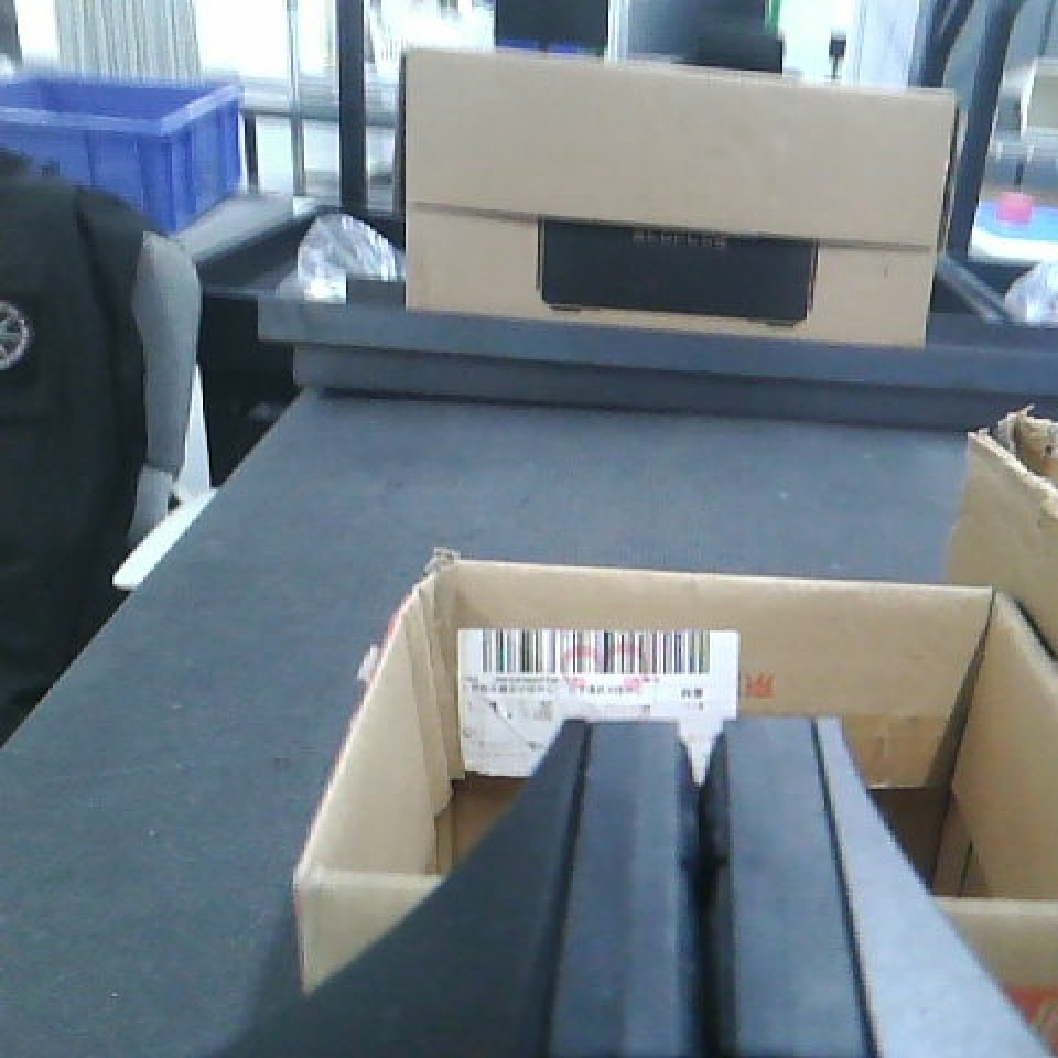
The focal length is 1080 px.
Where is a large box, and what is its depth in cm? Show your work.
Pixel: (596, 192)
Edges: (408, 176), (942, 217)
Size in the image = √((942 - 408)² + (217 - 176)²) = 536 px
Physical size ≈ 45.8 cm
Distance = focal length × physical size / size in the image = 1080 × 45.8 / 536 = 92.3 cm
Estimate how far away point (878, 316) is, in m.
0.972
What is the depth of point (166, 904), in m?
0.416
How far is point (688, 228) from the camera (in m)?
0.935
